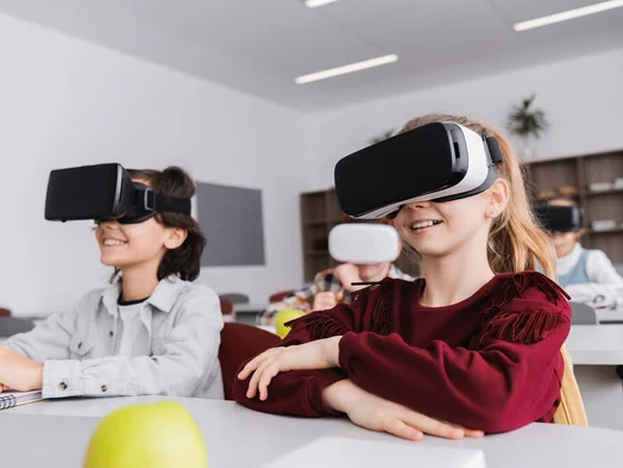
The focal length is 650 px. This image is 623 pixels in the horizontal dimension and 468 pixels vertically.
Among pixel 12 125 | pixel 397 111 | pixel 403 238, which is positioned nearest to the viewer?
pixel 403 238

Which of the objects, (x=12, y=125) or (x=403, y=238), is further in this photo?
(x=12, y=125)

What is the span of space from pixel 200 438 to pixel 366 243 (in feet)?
5.93

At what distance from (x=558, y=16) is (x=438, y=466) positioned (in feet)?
19.0

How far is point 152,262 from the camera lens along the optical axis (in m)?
1.75

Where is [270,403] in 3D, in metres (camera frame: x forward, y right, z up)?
(1.01, -0.06, -0.26)

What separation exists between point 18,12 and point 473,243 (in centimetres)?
487

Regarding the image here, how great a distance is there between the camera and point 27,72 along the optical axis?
16.6 feet

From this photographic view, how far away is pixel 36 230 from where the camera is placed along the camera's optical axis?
4988 millimetres

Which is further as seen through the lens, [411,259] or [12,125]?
[12,125]

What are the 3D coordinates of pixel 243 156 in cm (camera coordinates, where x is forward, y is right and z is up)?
(725, -77, 87)

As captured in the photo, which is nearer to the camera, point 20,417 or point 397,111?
point 20,417

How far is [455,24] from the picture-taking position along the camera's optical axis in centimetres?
563

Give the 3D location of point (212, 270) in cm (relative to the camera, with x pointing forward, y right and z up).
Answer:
(656, -101, -37)

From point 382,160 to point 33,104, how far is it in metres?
4.75

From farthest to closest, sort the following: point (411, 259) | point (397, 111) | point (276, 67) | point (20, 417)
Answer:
point (397, 111) → point (276, 67) → point (411, 259) → point (20, 417)

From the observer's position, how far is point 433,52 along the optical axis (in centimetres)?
638

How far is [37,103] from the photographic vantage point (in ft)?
16.7

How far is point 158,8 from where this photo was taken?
196 inches

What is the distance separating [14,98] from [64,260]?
1.30 metres

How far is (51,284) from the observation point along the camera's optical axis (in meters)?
5.08

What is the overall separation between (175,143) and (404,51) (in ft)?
7.92

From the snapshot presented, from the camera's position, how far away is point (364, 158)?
1042 millimetres
